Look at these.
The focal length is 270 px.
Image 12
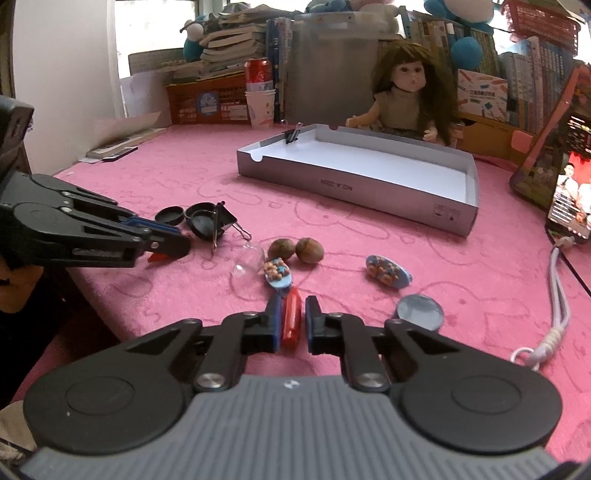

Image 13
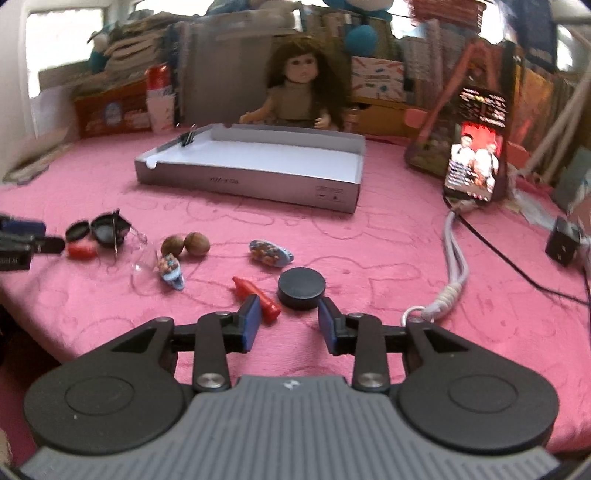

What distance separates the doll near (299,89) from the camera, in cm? around 49.9 centimeters
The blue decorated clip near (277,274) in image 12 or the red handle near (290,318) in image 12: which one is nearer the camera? the red handle
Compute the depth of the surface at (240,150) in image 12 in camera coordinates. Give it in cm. around 35.5 centimeters
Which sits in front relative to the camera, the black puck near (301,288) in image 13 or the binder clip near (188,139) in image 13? the black puck
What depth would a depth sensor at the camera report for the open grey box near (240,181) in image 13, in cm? around 30.5 centimeters
